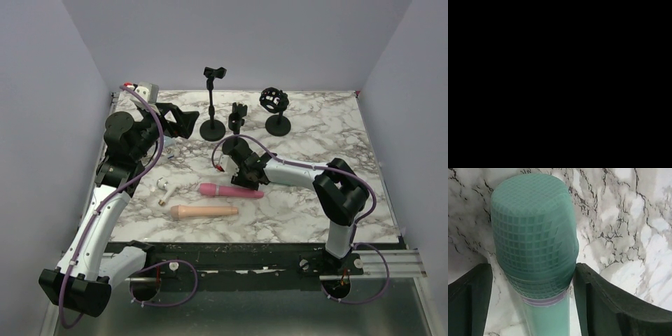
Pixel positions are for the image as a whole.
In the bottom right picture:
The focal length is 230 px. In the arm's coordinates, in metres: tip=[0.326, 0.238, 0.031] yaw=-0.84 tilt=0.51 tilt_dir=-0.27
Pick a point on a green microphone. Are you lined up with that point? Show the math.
Green microphone: pixel (536, 272)
Going straight down, the gripper lands at: (532, 268)
Offset right in the picture ≈ -0.009 m
Offset up in the picture ≈ 0.023 m
Picture right, in the arm's axes = (cos(yaw), sin(yaw)) = (cos(-0.84), sin(-0.84)) = (0.667, -0.745)
Picture up, in the arm's axes = (-sin(yaw), cos(yaw)) = (0.745, 0.667)
Move = offset right × picture right + offset up × picture up = -0.009 × (0.667, -0.745) + 0.023 × (0.745, 0.667) = (0.011, 0.022) m
Target = tip + move = (0.326, 0.238) + (0.011, 0.022) = (0.337, 0.260) m
Distance to move = √(0.011² + 0.022²) = 0.025 m
Lined up (within 0.02 m)? 0.025 ≥ 0.02, so no
